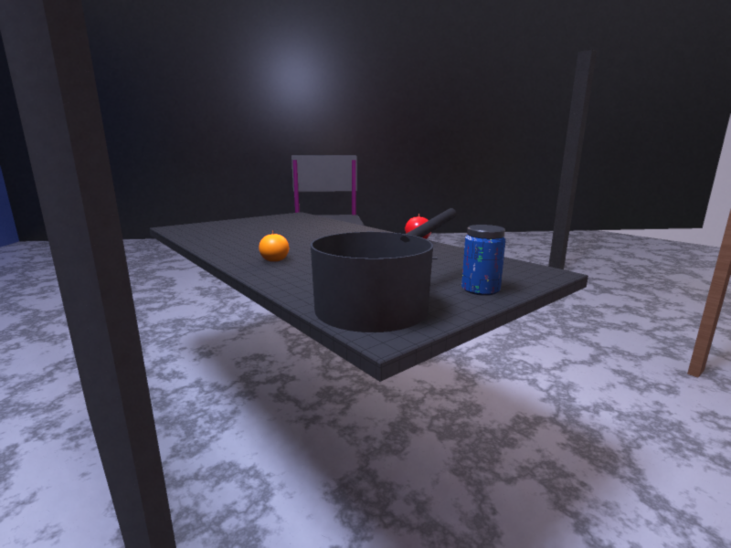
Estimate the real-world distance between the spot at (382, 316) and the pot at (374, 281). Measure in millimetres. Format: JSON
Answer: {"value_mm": 56}
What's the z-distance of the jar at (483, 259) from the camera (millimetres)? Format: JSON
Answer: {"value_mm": 742}
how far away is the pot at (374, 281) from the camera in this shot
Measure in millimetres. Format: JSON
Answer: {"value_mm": 584}
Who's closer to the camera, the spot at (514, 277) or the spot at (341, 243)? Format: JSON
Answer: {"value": "spot at (341, 243)"}
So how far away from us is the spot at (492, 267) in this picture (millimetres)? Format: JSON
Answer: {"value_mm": 746}
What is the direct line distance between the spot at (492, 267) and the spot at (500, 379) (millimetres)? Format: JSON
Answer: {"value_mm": 1043}
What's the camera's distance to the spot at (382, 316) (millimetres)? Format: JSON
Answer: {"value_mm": 603}
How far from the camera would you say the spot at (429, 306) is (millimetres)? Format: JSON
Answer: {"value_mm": 713}
